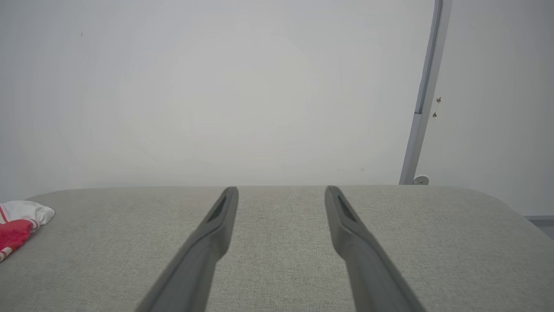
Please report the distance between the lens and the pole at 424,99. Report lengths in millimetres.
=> That's 516 millimetres.
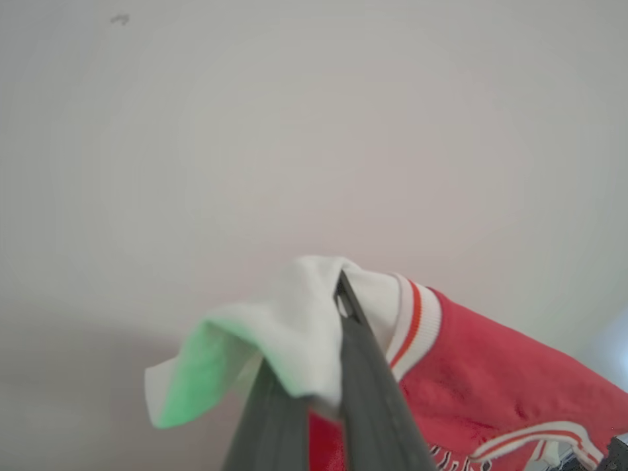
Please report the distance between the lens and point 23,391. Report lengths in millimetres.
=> That's 234 millimetres.
